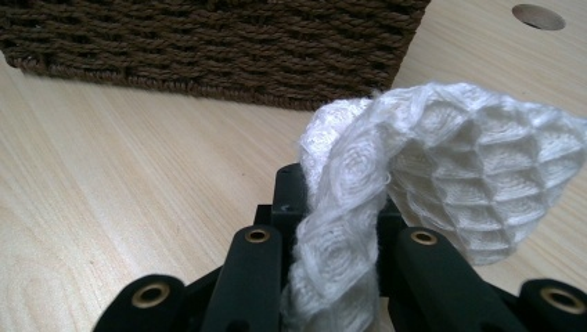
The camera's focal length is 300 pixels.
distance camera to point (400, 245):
7.0cm
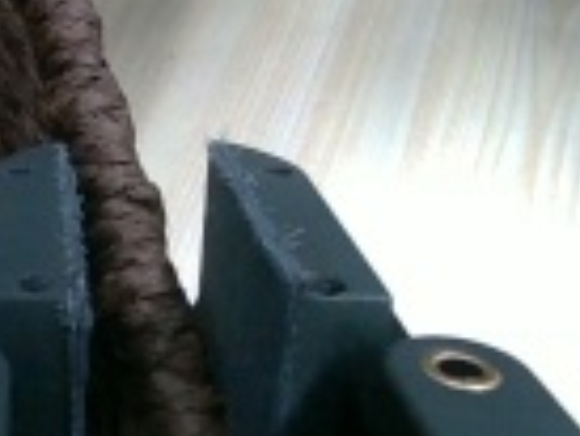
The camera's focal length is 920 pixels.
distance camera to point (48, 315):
7.5cm
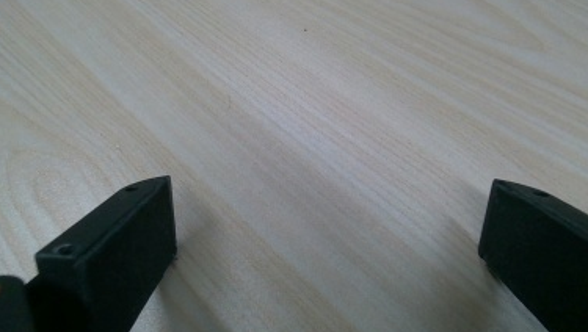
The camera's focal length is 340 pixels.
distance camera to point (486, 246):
9.3cm
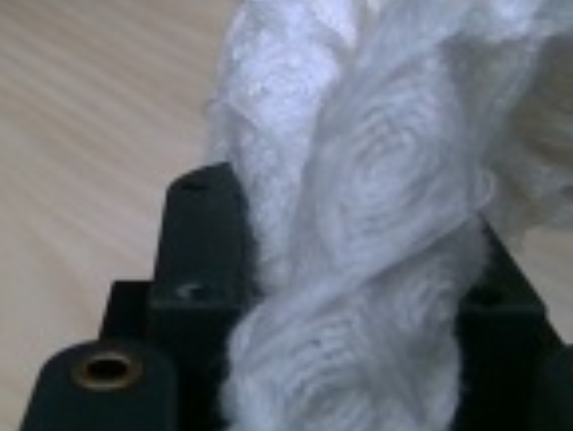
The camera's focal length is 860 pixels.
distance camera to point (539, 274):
21.3cm
